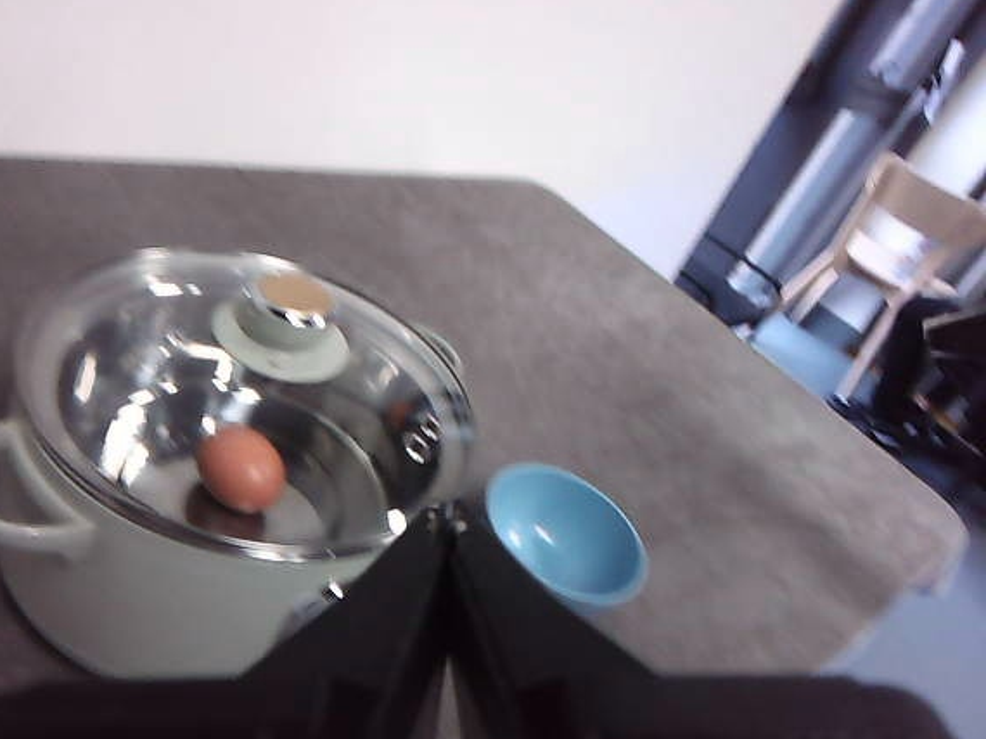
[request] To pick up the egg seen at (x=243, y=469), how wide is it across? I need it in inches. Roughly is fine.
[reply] 2 inches
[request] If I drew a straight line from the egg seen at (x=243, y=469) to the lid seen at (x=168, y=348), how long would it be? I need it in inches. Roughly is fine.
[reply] 3 inches
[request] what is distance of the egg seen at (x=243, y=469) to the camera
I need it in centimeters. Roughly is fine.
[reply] 47 centimeters
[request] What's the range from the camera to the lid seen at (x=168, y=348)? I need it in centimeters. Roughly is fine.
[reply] 46 centimeters
